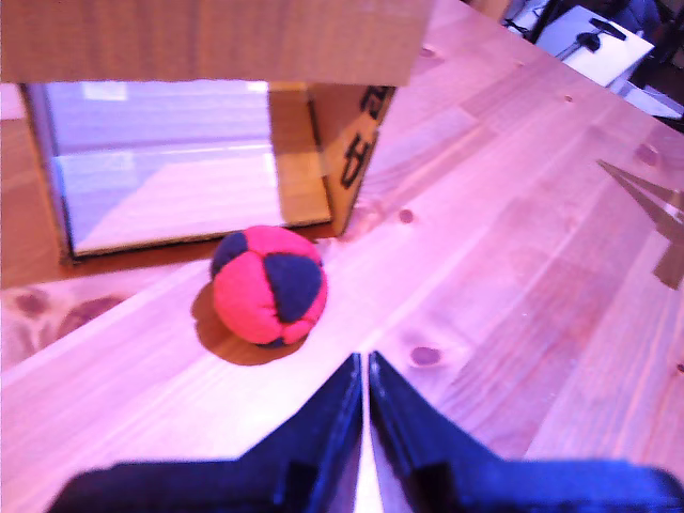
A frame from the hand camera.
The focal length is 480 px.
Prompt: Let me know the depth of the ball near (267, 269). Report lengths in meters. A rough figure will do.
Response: 0.20

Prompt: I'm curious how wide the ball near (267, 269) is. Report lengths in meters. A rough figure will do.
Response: 0.05

